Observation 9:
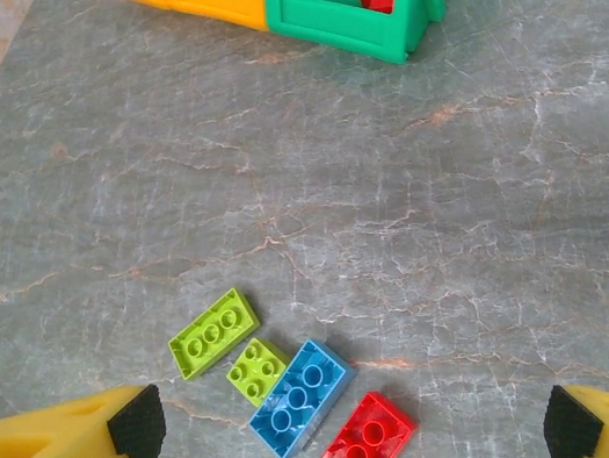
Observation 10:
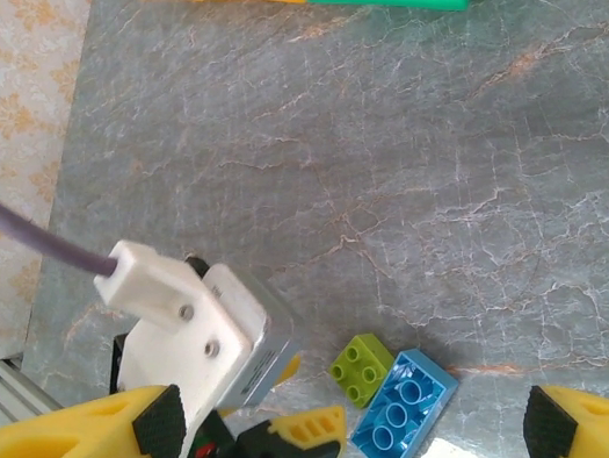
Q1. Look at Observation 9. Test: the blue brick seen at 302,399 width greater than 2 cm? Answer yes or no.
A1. yes

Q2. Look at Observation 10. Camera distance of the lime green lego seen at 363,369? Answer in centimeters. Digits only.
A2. 26.8

